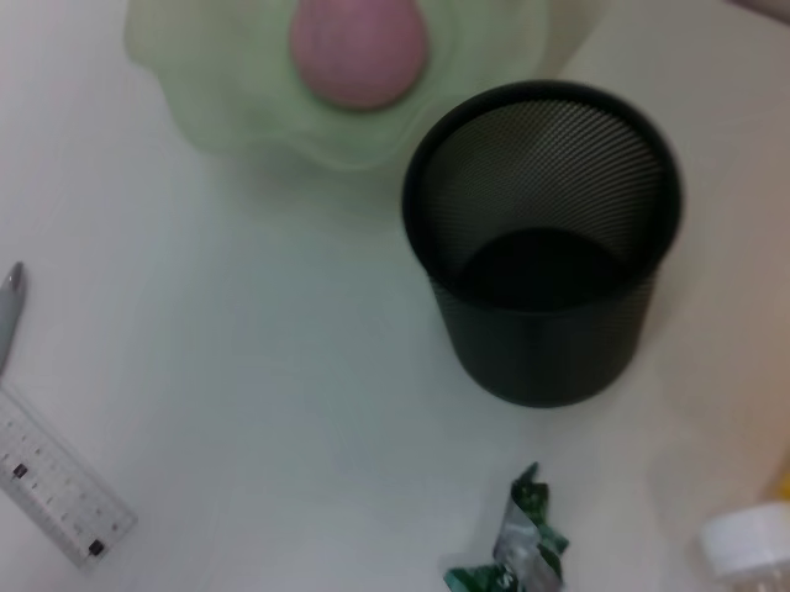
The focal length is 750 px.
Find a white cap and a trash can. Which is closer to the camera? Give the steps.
White cap: pixel (744, 543), depth ≈ 23.0 cm
Trash can: pixel (541, 190), depth ≈ 29.4 cm
Comparison: 23.0 < 29.4
Closer: white cap
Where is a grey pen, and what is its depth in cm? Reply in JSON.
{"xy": [12, 290], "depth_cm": 36.6}
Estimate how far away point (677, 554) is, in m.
0.271
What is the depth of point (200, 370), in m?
0.335
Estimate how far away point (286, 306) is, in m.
0.341
